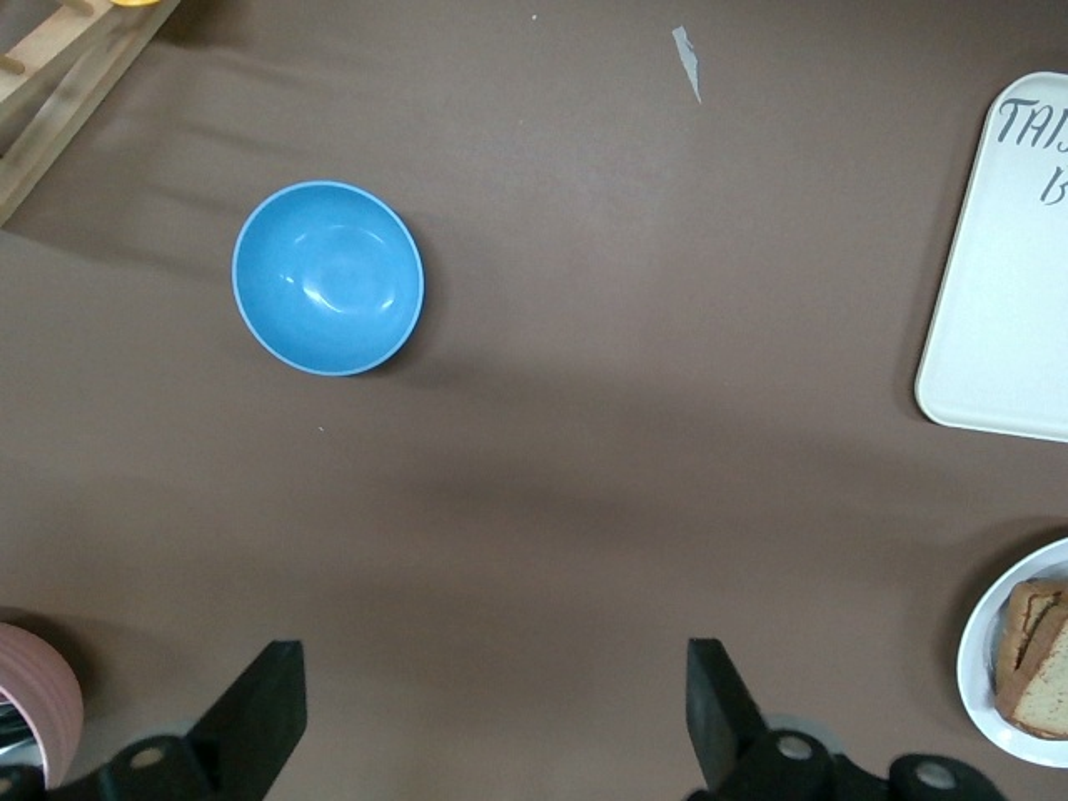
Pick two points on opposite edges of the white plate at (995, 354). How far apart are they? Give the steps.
Actual span ≈ 24.9 cm
Opposite edges: (992, 105), (992, 431)
Span in the image = 431 − 105 = 326 px
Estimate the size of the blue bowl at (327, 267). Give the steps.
Actual span ≈ 13.6 cm
Opposite edges: (327, 181), (327, 374)
Span in the image = 374 − 181 = 193 px
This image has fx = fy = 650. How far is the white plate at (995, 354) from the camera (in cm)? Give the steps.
Depth = focal length × actual span / span in the image = 650 × 24.9 / 326 = 49.6 cm
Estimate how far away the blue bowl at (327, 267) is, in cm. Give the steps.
Depth = focal length × actual span / span in the image = 650 × 13.6 / 193 = 45.8 cm
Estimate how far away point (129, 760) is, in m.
0.10
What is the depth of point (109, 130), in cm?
48.0
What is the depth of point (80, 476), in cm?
53.7
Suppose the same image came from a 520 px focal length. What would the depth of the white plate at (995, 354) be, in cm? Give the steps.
Depth = focal length × actual span / span in the image = 520 × 24.9 / 326 = 39.7 cm
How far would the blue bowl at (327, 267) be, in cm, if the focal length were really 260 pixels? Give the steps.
Depth = focal length × actual span / span in the image = 260 × 13.6 / 193 = 18.3 cm
